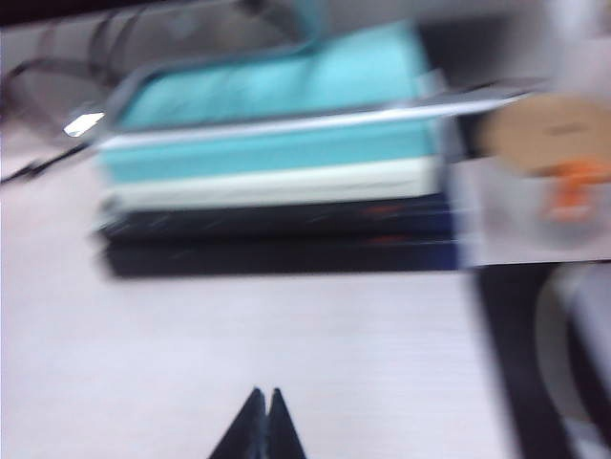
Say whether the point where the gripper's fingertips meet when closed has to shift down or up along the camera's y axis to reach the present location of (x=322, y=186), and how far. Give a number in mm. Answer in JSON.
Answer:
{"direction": "up", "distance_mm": 68}

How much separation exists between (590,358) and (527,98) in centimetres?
19.4

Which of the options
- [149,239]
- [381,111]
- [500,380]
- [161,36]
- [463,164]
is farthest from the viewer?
[161,36]

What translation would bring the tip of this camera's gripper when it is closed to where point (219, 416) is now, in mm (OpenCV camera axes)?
(-49, 82, 180)

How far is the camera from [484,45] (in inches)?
19.45

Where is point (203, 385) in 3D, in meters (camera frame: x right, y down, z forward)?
(-0.072, 0.106, 0.293)

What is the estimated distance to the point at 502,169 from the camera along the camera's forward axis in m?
0.307

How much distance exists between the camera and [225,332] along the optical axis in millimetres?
322

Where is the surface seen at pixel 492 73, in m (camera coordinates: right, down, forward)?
(0.213, -0.182, 0.514)

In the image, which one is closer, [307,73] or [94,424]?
[94,424]

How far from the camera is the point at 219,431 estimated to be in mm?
269

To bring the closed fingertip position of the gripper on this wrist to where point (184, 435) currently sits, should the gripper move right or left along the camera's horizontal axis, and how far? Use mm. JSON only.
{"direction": "left", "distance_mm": 69}

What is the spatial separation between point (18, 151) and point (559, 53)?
63.7cm

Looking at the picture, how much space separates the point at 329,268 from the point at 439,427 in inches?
5.33

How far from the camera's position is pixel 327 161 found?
32.3cm

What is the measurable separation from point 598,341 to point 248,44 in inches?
15.75

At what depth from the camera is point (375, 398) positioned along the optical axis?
0.269m

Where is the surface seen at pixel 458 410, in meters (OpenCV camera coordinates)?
(0.087, 0.107, 0.257)

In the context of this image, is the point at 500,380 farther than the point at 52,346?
No

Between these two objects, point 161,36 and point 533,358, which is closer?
point 533,358

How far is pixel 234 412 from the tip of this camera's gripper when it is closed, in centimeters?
20.2

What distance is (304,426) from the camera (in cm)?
26.4

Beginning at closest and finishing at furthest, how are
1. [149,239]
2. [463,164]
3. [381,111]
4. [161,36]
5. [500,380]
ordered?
1. [500,380]
2. [381,111]
3. [149,239]
4. [463,164]
5. [161,36]

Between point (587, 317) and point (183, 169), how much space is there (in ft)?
0.984

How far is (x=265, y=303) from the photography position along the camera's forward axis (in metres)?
0.335

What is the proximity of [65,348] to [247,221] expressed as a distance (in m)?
0.169

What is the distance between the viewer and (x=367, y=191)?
1.071 feet
